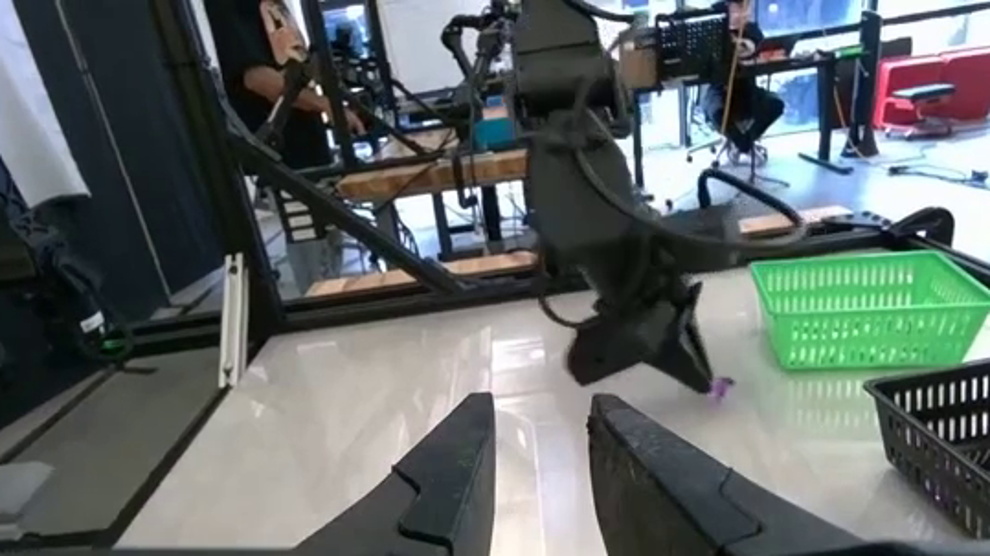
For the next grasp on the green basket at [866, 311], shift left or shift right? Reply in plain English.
Right, as far as I can tell.

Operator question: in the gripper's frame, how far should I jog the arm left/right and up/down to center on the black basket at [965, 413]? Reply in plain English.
To line the gripper up with the black basket at [965, 413] in its own frame, it should move 27.1 cm to the right and 12.0 cm down.

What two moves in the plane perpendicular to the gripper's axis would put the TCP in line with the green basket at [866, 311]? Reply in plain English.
Shift 25.6 cm to the right and 8.6 cm down.

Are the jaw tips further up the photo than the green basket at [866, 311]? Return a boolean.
False.

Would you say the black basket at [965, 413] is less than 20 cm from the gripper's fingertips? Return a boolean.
false

